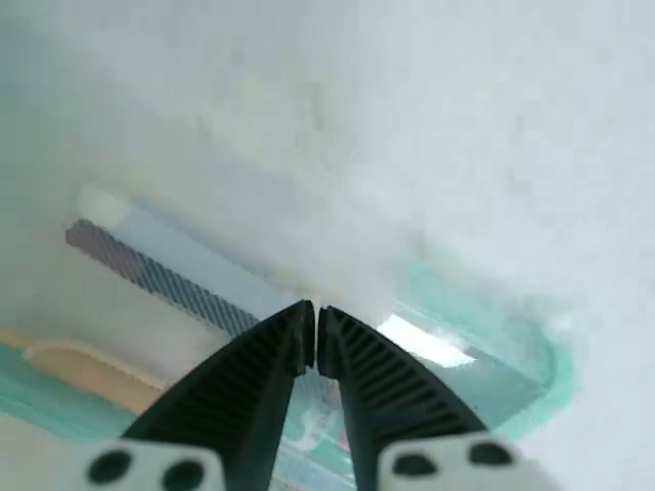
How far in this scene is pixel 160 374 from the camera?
0.188 m

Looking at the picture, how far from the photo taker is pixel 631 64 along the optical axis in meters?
0.132

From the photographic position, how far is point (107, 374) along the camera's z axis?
0.186 meters

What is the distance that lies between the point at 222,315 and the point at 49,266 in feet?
0.208

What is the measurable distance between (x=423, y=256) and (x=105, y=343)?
0.128 metres

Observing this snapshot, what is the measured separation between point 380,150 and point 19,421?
0.637 ft

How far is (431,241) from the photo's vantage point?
0.524ft

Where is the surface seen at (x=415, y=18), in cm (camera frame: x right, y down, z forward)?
(2.1, -6.3, 12.8)

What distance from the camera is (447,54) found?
132 millimetres

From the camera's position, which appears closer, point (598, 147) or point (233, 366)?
point (233, 366)

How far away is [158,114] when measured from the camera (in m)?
0.141

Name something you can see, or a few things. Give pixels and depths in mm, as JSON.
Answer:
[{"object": "pouch", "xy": [533, 359], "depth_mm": 181}, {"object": "pen", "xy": [175, 271], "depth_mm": 167}]

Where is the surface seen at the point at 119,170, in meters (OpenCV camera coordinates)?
(-0.071, -0.024, 0.149)

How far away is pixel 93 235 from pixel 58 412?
0.090 m

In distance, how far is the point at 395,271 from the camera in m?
0.165

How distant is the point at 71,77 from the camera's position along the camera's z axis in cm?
13.6
